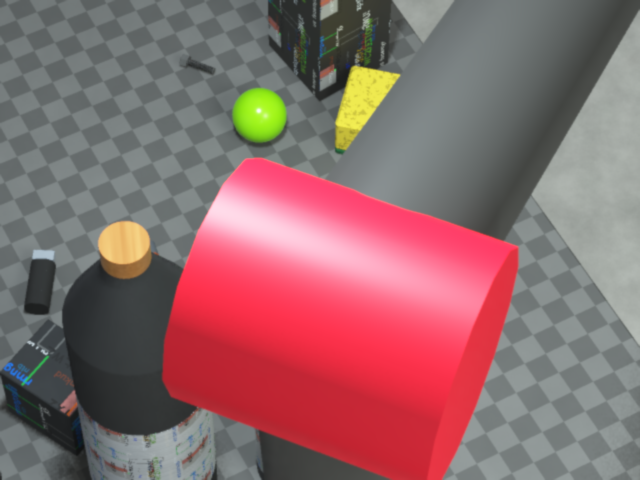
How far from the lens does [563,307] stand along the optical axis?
1545 mm

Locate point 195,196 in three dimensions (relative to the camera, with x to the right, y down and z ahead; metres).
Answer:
(-0.097, -0.034, 1.599)

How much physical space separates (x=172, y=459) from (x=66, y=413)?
0.380 ft

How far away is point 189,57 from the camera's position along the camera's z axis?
166.5 cm

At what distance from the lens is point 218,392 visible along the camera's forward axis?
0.800 m

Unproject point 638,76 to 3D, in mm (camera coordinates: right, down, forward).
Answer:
(392, -201, 2531)

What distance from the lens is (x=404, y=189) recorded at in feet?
2.720

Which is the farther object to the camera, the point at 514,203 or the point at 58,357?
the point at 58,357

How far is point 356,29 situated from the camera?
1606 millimetres

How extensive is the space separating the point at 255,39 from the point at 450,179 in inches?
33.90

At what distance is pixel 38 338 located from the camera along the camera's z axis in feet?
4.786

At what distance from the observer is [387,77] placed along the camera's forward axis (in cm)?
161.5

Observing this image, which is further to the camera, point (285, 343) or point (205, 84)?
point (205, 84)

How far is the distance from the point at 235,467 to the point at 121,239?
31.7cm

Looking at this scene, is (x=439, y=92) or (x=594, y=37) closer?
(x=439, y=92)

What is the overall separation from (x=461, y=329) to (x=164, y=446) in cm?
59.1

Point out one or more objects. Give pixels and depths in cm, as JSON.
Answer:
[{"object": "plug", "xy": [40, 282], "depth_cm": 153.5}, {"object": "ball", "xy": [259, 115], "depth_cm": 159.5}]

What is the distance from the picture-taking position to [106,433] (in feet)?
4.320
